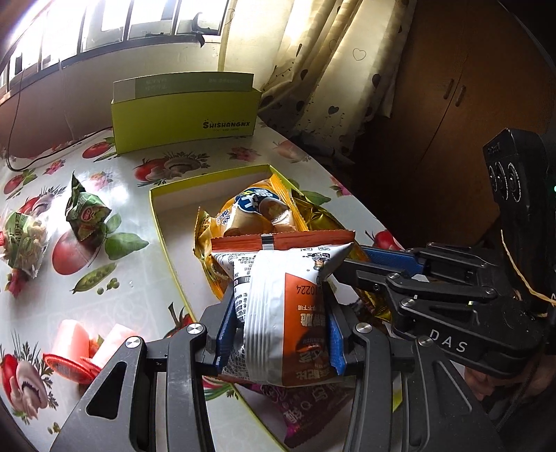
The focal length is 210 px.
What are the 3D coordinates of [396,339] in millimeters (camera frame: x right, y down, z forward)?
(51, 45, 72)

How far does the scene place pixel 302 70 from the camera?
49.1 cm

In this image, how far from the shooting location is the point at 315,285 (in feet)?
0.293

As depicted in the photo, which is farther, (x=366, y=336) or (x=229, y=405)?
(x=229, y=405)

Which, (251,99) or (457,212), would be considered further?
(457,212)

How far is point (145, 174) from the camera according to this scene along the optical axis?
25.7cm

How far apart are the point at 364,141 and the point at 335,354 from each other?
1.001m

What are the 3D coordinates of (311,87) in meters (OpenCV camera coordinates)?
(0.123, -0.508, 0.613)

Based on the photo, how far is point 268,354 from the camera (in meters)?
0.076

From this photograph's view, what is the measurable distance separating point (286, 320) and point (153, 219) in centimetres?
19.9

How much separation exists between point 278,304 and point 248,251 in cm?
4.9

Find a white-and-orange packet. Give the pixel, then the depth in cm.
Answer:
(281, 296), 8.5 cm

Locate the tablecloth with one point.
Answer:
(132, 289)

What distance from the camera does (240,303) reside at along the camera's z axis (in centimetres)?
9.0

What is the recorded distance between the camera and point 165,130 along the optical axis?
30.2cm

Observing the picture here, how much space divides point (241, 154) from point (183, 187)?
163 millimetres

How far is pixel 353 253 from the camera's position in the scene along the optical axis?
0.151m

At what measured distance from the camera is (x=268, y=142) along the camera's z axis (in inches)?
15.66

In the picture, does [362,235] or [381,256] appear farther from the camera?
[362,235]
